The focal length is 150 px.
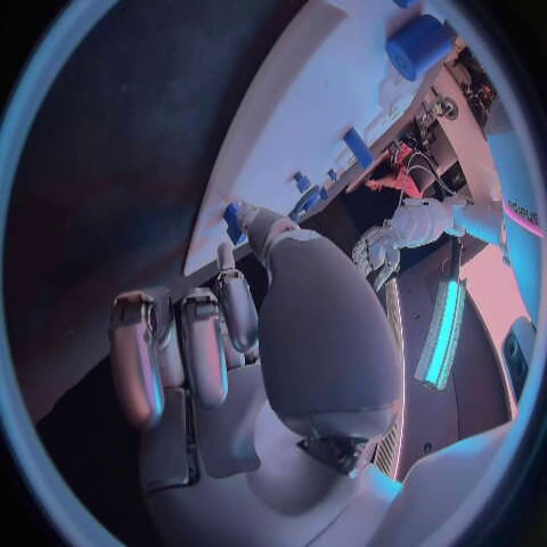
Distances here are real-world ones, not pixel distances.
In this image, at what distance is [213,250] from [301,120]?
5.74 inches

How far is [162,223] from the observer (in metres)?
0.090

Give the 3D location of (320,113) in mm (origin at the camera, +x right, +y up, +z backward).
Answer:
(33, 83, -76)

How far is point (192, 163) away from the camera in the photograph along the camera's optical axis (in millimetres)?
73

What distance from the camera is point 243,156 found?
7.5 cm

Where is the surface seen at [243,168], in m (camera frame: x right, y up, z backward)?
(-0.015, 0.048, -0.080)

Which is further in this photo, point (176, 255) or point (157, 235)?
point (176, 255)

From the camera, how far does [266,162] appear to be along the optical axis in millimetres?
90

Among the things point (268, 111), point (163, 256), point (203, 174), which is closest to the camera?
point (268, 111)

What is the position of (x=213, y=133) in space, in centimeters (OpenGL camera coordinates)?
(-3.0, 6.1, -6.8)

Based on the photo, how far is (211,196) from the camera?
99 millimetres

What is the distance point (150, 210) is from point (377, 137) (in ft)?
1.368

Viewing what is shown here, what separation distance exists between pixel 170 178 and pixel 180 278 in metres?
0.139

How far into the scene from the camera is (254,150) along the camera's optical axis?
74mm

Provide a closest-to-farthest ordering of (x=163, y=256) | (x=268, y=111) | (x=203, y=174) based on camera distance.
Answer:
(x=268, y=111), (x=203, y=174), (x=163, y=256)

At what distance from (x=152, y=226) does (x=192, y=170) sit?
0.041 m

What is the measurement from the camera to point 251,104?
0.059 m

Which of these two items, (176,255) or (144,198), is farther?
(176,255)

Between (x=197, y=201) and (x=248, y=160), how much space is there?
0.049 metres

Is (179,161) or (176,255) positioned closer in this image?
(179,161)

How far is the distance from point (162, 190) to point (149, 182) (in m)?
0.011

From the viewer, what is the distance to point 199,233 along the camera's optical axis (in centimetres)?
12.5

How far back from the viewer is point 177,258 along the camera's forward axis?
140 mm
